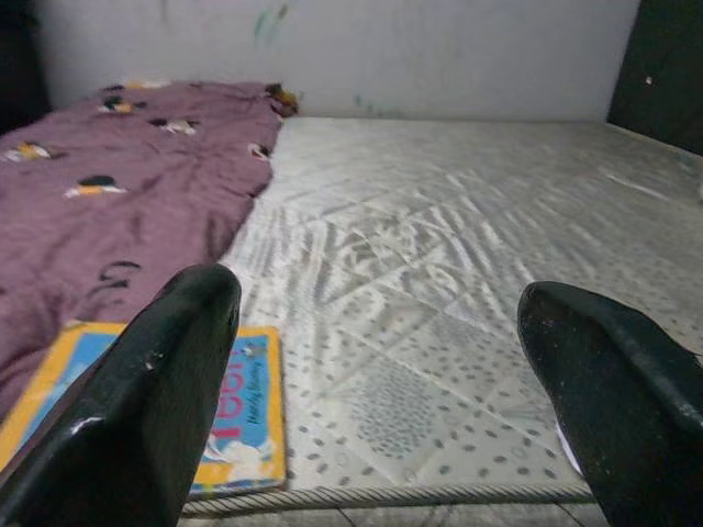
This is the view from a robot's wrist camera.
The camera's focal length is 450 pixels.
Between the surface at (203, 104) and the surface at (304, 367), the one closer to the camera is the surface at (304, 367).
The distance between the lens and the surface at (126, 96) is 125.5cm.
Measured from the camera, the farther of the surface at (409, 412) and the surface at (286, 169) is the surface at (286, 169).
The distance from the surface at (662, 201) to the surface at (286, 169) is 72.3cm.
